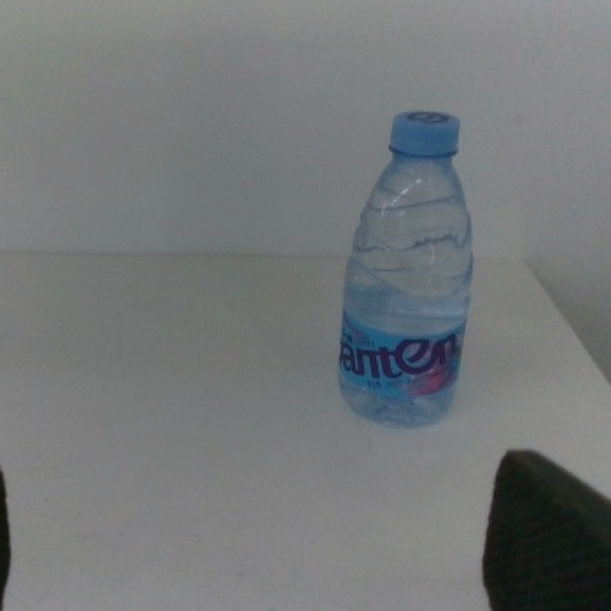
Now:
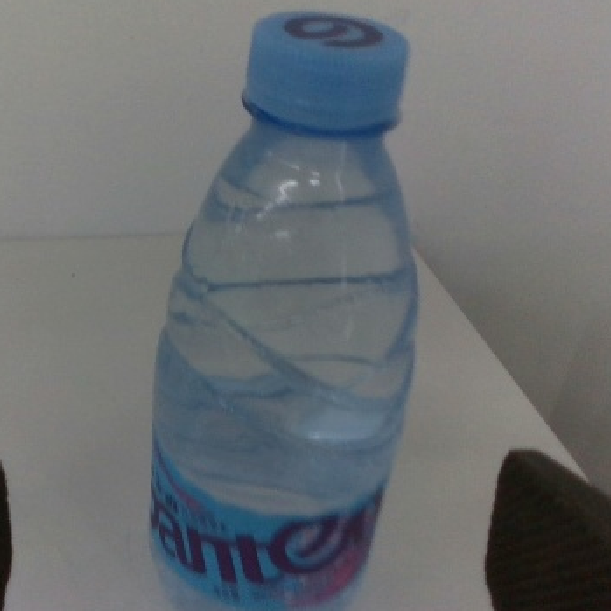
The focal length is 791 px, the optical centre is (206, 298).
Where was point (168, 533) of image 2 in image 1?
[349, 357]
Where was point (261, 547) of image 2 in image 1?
[390, 354]
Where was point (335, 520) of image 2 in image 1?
[427, 343]
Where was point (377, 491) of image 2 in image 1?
[452, 334]
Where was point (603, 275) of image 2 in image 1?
out of view
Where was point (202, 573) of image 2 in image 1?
[362, 374]
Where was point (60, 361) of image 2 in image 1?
[290, 314]
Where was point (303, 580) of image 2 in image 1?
[413, 378]
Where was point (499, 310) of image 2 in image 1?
[609, 332]
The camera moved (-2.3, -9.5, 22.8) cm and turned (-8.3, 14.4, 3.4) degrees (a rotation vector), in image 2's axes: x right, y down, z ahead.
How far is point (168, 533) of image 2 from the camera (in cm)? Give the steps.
Match in image 1: (349, 357)
Lens distortion: small
With the camera's turn undone = (349, 357) rotated by (8.3, -14.4, -3.4) degrees = (148, 239)
Shift in y = 239 - 533 = -294 px
Pixels from centre = 239 - 298 = -59 px
Depth = (focal length · move down - pixels from centre · move ahead) / shift = (791 · (-9.5) - (-59) · 22.8) / (-294) = (-7514.5 - (-1345.2)) / (-294) = -6169.3 / (-294) = 21.0 cm
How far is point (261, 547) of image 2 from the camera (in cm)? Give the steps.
Match in image 1: (390, 354)
Lens distortion: small
With the camera's turn undone = (390, 354) rotated by (8.3, -14.4, -3.4) degrees = (187, 234)
Shift in y = 234 - 547 = -313 px
Pixels from centre = 234 - 298 = -64 px
Depth = (focal length · move down - pixels from centre · move ahead) / shift = (791 · (-9.5) - (-64) · 22.8) / (-313) = (-7514.5 - (-1459.2)) / (-313) = -6055.3 / (-313) = 19.3 cm
